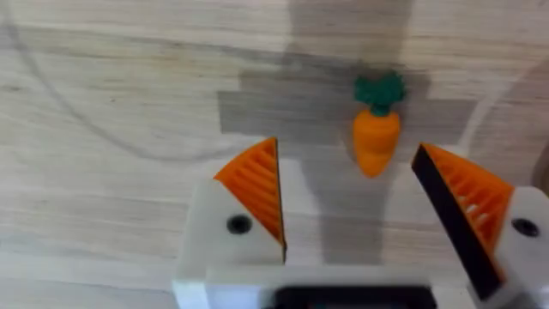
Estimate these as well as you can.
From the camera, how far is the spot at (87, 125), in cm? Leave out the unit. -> 21.3
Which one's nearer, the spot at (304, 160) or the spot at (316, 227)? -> spot at (304, 160)
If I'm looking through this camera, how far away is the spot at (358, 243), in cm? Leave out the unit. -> 26.9
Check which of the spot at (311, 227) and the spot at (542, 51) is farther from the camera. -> spot at (311, 227)
